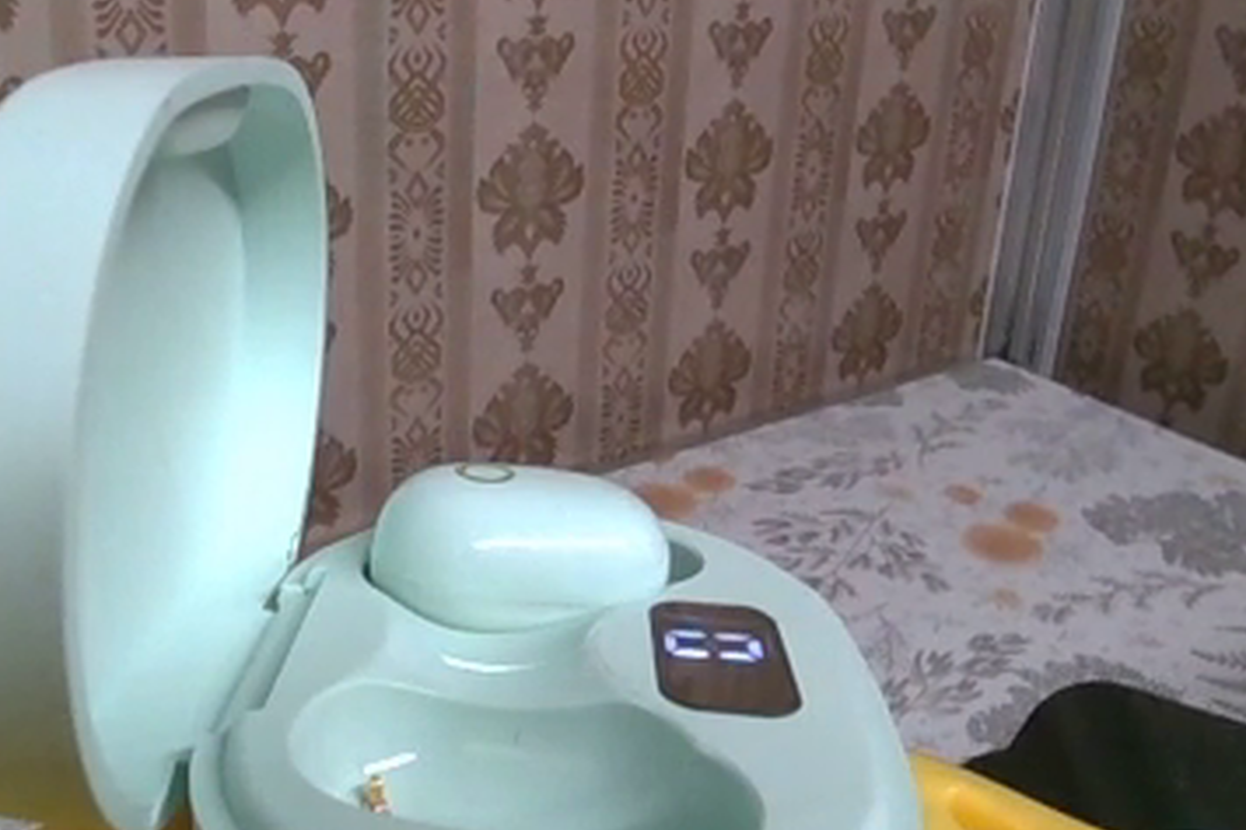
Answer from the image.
Question: If a sheet slid horizontally across the camera's lens and covered the seated earbud near (512, 541) before the dark display, which side did it come in from, left or right? Answer in JSON.
Answer: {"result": "left"}

Question: Suppose the seated earbud near (512, 541) leans over sideways onto the dark display. Which side of the seated earbud near (512, 541) should be propped, right or left, camera's view? Answer in JSON.
Answer: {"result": "right"}

